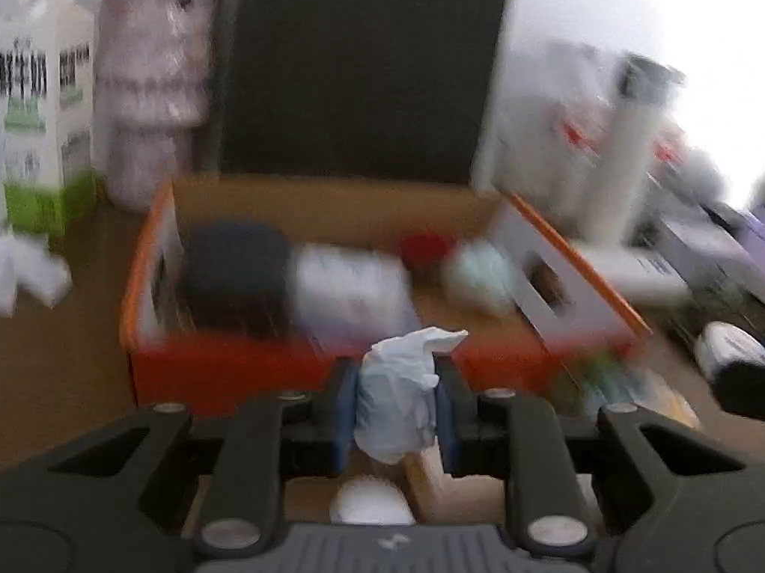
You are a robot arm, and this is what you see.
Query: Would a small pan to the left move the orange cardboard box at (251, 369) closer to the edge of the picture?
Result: No.
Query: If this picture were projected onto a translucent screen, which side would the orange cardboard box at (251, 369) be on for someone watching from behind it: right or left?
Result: Right.
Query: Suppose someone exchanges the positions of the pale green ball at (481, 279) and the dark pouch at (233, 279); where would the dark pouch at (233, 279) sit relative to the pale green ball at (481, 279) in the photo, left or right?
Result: Right.
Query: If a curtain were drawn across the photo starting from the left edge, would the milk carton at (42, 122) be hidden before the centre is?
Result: Yes.
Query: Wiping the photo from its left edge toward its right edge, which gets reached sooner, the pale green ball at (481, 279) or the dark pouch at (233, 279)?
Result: The dark pouch.
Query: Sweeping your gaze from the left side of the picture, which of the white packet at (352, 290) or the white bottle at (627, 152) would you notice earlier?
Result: The white packet.
